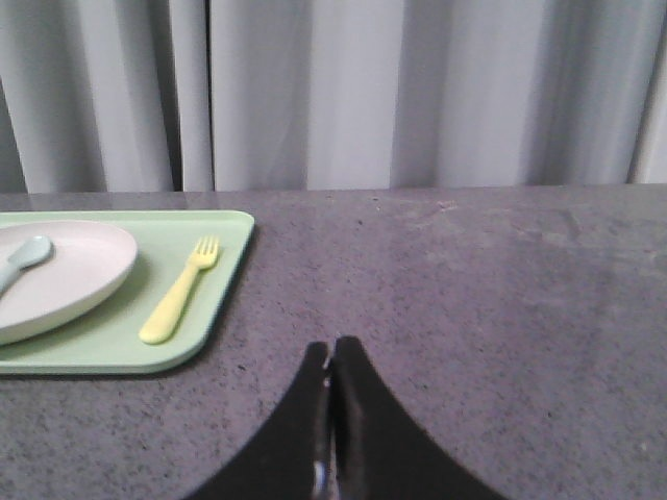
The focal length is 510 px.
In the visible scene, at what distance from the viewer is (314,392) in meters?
0.088

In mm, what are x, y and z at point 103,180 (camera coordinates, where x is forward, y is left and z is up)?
(698, 306, 77)

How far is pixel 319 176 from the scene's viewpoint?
676 mm

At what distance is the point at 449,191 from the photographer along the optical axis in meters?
0.645

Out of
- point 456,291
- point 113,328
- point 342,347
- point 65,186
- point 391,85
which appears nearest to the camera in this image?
point 342,347

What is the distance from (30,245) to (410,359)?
371 mm

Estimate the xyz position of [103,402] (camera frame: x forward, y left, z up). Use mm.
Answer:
(312, 137, -99)

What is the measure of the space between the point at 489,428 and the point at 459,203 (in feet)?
1.160

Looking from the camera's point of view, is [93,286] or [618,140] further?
[618,140]

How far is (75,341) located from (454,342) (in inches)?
10.56

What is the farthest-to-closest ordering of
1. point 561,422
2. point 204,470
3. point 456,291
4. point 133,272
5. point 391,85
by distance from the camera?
point 391,85, point 133,272, point 456,291, point 561,422, point 204,470

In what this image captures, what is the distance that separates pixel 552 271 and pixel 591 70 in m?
0.307

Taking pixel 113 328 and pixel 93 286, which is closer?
pixel 113 328

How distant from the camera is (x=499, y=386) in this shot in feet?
1.043

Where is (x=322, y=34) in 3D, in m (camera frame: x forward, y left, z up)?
(0.600, 0.009, 0.236)

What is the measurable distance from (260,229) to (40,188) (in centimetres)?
34.1

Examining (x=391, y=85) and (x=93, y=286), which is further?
(x=391, y=85)

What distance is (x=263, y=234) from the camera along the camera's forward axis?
0.532 metres

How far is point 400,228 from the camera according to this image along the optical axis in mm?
539

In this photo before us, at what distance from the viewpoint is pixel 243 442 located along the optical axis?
0.925 feet

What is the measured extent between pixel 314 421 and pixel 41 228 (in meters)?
0.510

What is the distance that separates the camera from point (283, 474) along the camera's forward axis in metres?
0.066

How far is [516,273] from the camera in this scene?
0.448 meters
